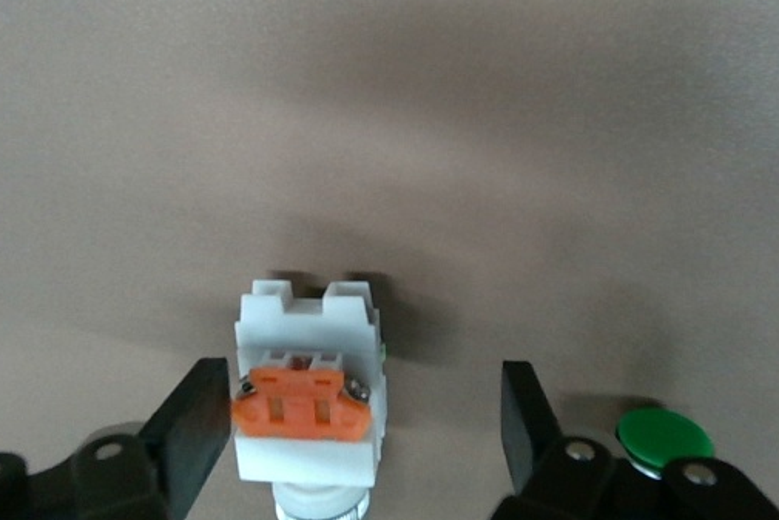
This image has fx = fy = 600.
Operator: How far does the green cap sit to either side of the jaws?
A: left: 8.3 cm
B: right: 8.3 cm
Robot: B: right: 8.3 cm
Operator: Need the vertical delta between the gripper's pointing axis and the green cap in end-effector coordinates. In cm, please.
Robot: down: 0.9 cm
